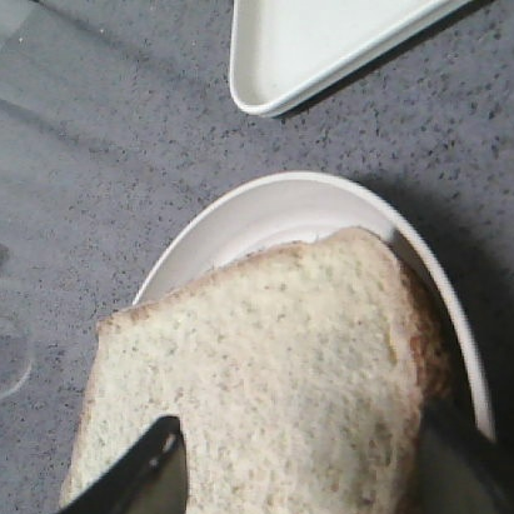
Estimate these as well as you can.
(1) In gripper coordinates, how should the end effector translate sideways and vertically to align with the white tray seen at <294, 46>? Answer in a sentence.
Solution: The in-plane displacement from the gripper axis to the white tray seen at <294, 46> amounts to 5 millimeters left and 74 millimeters up.
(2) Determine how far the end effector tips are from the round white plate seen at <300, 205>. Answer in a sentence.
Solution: The round white plate seen at <300, 205> is 118 millimeters away.
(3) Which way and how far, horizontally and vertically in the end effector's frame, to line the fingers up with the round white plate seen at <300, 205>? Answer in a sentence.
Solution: To line the gripper up with the round white plate seen at <300, 205> in its own frame, it should move 2 millimeters left and 21 millimeters up.
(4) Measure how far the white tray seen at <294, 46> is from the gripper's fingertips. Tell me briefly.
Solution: About 217 millimeters from the white tray seen at <294, 46>.
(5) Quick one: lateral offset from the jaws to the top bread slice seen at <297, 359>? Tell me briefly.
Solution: Best guess: 3 millimeters left.
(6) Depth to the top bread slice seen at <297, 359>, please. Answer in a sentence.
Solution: Its depth is about 165 millimeters.
